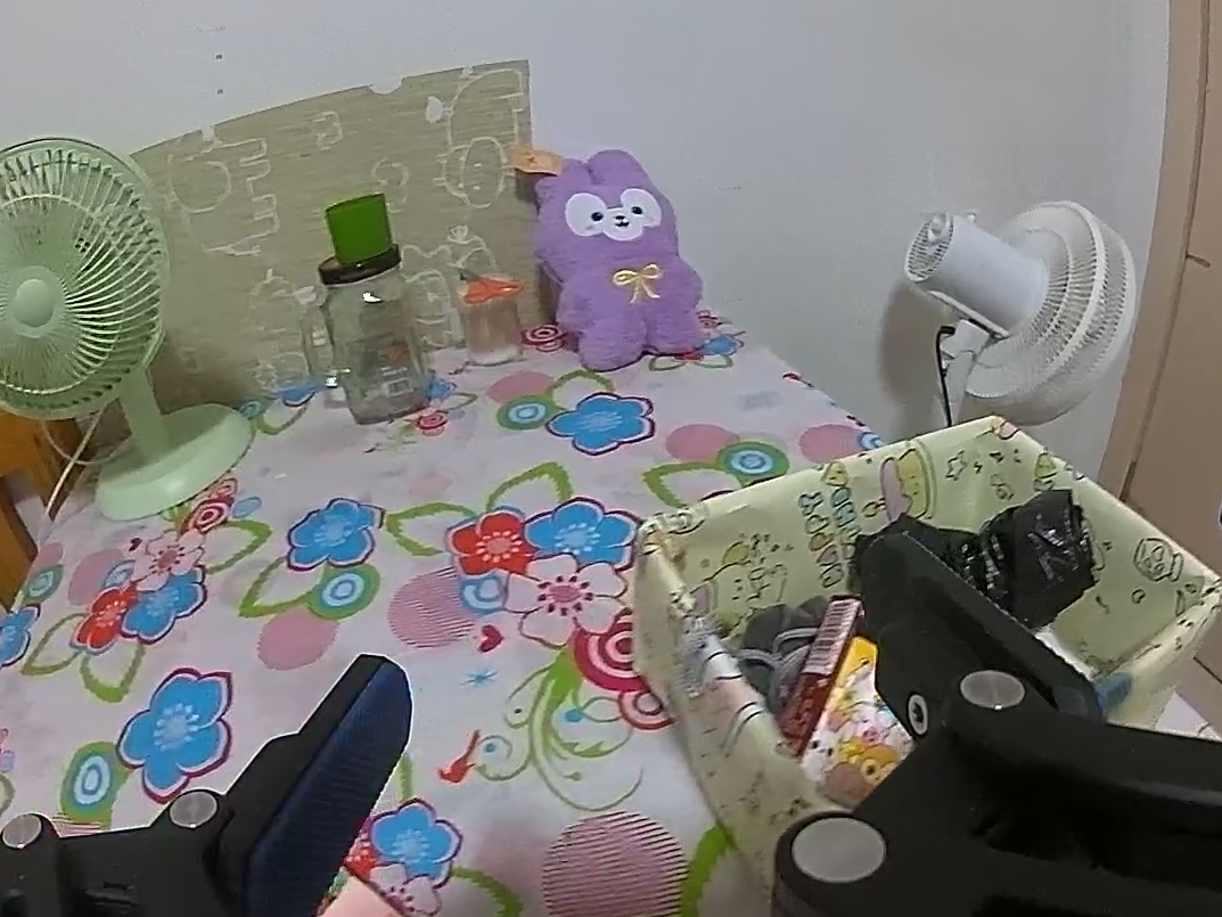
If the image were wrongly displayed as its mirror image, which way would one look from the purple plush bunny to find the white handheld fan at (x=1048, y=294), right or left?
Left
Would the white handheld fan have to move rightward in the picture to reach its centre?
No
